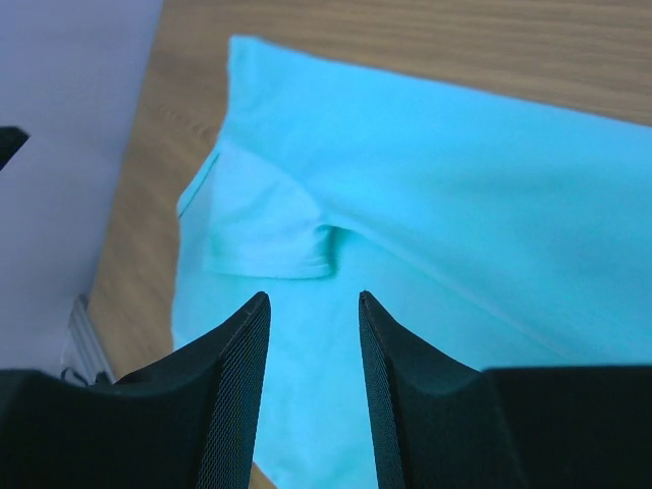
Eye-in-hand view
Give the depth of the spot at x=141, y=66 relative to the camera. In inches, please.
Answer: 25.0in
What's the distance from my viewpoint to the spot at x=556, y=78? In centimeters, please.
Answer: 21.0cm
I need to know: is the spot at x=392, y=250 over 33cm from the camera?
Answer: No
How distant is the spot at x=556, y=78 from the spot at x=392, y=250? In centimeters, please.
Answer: 13.3cm
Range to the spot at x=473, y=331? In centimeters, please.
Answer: 23.1cm
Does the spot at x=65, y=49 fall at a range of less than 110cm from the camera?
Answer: Yes
